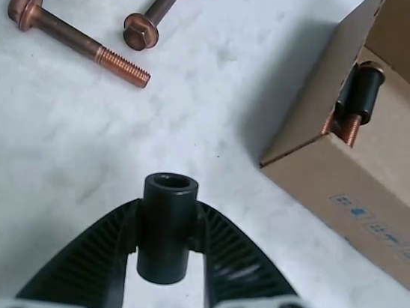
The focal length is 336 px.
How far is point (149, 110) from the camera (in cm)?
17.5
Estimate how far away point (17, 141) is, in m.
0.149
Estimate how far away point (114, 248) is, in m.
0.100
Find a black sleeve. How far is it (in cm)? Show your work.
Position in the image: (168, 228)
Endpoints: (161, 284), (171, 173)
Apparent span = √((171 - 161)² + (284 - 173)²) = 111 px
Actual span ≈ 4.0 cm
Distance = focal length × actual span / apparent span = 336 × 4.0 / 111 = 12.1 cm
